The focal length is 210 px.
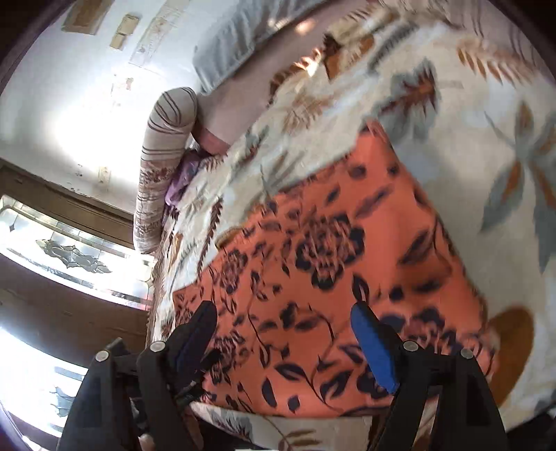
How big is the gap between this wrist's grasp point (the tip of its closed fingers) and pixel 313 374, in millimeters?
75

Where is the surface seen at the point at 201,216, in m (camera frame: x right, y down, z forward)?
(-0.221, -0.076, 0.555)

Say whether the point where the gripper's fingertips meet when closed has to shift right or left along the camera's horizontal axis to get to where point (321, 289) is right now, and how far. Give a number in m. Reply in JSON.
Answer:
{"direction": "right", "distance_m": 0.034}

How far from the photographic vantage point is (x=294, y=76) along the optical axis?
0.408 metres

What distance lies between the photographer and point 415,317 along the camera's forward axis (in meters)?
0.111

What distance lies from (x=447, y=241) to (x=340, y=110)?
269 millimetres

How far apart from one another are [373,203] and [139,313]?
127.6 cm

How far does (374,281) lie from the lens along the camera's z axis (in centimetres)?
14.5

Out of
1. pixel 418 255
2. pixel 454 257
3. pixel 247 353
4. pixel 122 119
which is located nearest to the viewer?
pixel 454 257

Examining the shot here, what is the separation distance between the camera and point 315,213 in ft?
0.734

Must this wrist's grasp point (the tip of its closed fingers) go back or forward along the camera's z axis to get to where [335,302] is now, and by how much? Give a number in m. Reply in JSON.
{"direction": "forward", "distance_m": 0.038}

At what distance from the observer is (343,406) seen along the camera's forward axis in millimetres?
121

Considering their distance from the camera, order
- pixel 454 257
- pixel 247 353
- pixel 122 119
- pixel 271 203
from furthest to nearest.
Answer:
1. pixel 122 119
2. pixel 271 203
3. pixel 247 353
4. pixel 454 257

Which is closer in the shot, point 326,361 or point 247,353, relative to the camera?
point 326,361

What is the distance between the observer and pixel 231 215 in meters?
0.434

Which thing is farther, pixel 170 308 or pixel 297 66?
pixel 170 308

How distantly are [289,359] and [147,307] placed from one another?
1208 millimetres

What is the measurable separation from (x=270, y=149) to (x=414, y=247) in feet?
1.135

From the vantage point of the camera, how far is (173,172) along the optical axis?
0.633 meters

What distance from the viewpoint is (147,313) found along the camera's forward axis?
1012 millimetres

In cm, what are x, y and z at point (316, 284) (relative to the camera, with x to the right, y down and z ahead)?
(3.1, 3.7, 19.0)

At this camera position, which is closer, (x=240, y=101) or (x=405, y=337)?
(x=405, y=337)

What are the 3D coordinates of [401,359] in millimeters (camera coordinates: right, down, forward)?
(47, 46, 66)

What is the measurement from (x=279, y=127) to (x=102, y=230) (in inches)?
49.44

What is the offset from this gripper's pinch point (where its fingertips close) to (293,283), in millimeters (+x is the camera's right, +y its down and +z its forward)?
(10, 3, 82)

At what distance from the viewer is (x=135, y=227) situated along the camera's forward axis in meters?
0.741

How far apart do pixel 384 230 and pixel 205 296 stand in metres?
0.311
